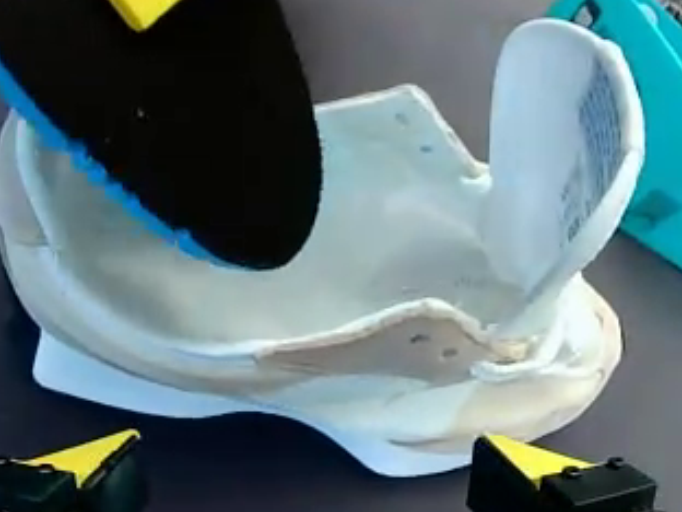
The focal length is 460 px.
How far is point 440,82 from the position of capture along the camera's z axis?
358 millimetres

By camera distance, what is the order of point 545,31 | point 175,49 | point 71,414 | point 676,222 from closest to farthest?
point 175,49 < point 545,31 < point 71,414 < point 676,222

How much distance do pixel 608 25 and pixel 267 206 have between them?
48.2 centimetres

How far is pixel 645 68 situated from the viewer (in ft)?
1.06

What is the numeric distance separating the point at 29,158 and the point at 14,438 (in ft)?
0.43

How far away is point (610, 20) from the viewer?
0.39 meters

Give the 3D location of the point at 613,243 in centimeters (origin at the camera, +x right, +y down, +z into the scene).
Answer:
(23.5, -1.2, 34.8)

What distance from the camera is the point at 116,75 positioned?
0.06 meters

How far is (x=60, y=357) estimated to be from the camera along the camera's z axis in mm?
142

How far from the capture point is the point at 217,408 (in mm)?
170

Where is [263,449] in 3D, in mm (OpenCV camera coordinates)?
(-32, 82, 180)

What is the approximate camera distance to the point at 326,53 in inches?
12.70

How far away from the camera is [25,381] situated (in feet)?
0.51

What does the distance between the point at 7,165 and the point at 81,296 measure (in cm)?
3.7

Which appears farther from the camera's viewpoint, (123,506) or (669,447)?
(669,447)

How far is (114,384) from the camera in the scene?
14.9cm

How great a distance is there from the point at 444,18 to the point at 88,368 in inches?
17.83

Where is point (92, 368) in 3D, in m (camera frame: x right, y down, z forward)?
(-0.088, 0.040, 0.144)

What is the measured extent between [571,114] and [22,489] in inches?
5.73

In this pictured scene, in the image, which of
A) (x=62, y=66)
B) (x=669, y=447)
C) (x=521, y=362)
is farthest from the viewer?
(x=669, y=447)

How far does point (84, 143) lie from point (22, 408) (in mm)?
153

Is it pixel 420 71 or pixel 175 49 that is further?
pixel 420 71
